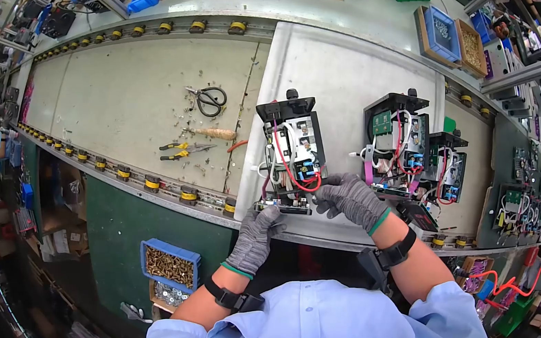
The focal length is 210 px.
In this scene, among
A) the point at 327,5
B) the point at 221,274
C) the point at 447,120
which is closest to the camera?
the point at 221,274

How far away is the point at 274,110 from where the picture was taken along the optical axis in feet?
1.265

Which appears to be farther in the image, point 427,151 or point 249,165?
point 249,165

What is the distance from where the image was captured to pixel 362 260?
319mm

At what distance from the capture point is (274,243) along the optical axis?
0.709 meters

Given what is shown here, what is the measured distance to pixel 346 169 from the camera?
0.529 metres

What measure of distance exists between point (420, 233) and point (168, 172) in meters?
0.846

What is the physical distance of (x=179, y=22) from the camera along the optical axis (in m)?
0.579

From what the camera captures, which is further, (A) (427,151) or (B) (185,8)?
(B) (185,8)

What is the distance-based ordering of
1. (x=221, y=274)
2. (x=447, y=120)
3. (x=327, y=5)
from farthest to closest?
(x=447, y=120) → (x=327, y=5) → (x=221, y=274)

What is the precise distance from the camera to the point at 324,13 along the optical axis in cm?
50.4

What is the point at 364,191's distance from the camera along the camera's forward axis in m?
0.332

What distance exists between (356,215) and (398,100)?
0.253m

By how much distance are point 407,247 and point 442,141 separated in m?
0.291

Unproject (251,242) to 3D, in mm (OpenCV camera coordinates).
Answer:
(-36, 135, 369)

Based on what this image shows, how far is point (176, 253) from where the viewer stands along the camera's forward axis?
0.548 meters

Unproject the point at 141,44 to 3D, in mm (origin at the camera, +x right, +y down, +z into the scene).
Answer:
(-531, -500, 628)

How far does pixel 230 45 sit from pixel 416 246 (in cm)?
74.5

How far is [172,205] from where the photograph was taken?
1.877ft

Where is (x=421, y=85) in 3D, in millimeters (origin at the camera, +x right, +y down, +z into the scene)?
(476, -260, 500)

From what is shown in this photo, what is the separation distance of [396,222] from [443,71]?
1.935 feet

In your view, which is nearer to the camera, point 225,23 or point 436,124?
point 436,124

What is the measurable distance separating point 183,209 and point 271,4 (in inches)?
26.94
